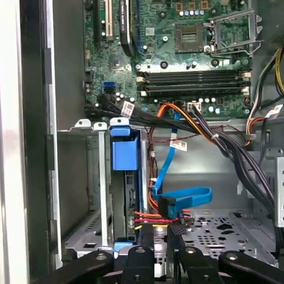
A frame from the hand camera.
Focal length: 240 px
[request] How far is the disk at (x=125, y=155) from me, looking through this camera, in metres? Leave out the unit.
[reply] 0.215
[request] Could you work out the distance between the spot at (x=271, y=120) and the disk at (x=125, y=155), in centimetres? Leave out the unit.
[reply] 17.7
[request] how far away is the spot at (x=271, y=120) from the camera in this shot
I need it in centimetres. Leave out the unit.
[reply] 26.7
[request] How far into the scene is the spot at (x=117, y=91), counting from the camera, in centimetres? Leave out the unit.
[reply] 35.8
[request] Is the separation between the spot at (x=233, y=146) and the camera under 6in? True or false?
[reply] False.
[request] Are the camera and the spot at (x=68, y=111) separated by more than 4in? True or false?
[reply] True.
